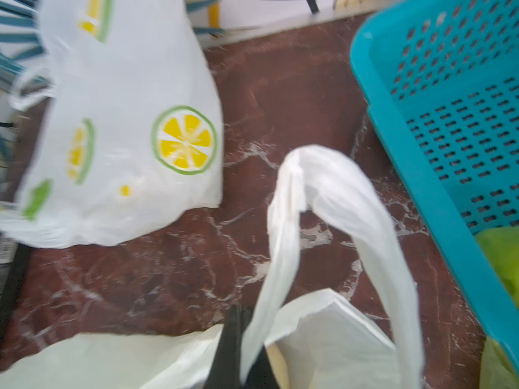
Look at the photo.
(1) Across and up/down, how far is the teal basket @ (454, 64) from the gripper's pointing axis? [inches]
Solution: 8.1 in to the right and 3.8 in up
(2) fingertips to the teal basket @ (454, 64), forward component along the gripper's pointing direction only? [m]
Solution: 0.178 m
